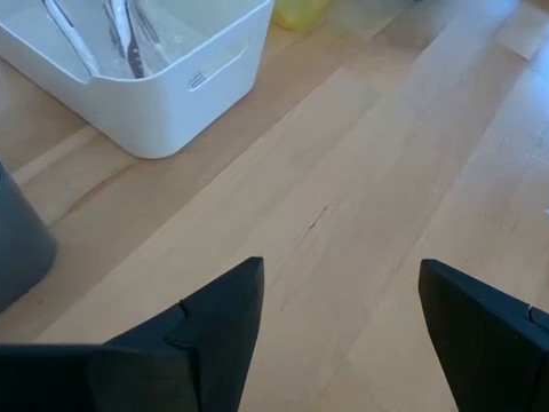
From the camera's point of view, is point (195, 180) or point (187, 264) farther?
point (195, 180)

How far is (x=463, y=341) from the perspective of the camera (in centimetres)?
7.7

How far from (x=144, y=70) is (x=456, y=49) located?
0.31 m

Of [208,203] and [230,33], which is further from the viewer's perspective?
[208,203]

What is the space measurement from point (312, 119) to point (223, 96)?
0.07 metres

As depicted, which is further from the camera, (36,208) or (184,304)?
(36,208)

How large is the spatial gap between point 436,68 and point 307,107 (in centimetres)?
15.1

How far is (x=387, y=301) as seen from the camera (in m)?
0.24

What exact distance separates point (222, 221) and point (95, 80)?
0.11m

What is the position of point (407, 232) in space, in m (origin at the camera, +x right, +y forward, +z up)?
(0.098, 0.263, -0.020)

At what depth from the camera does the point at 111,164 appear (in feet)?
0.86

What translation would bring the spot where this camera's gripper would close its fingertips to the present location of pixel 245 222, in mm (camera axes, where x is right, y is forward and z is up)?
(-39, 145, 9)

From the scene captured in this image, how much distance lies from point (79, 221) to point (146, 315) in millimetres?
75

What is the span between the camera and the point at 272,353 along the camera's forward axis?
215 mm

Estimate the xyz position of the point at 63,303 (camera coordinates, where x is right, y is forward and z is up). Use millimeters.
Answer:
(-118, 216, -55)

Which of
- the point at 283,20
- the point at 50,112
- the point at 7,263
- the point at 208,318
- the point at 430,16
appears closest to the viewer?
the point at 208,318

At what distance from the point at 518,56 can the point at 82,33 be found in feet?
1.40

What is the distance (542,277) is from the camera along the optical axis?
258 mm

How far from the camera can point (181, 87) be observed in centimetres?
21.9

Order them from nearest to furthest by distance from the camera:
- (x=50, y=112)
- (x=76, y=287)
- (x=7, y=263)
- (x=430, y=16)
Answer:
1. (x=7, y=263)
2. (x=76, y=287)
3. (x=50, y=112)
4. (x=430, y=16)

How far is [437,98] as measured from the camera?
334mm

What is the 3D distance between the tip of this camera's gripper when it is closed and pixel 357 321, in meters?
0.14

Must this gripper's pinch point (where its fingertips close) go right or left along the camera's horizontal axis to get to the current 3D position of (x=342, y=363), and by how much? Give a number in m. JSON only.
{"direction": "right", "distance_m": 0.021}

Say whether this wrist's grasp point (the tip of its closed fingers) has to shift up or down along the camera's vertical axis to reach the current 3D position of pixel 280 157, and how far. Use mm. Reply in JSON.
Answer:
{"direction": "up", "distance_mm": 57}

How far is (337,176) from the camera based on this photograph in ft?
0.92

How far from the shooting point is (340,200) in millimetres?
269

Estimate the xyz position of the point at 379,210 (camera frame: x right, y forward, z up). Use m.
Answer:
(0.078, 0.269, -0.003)
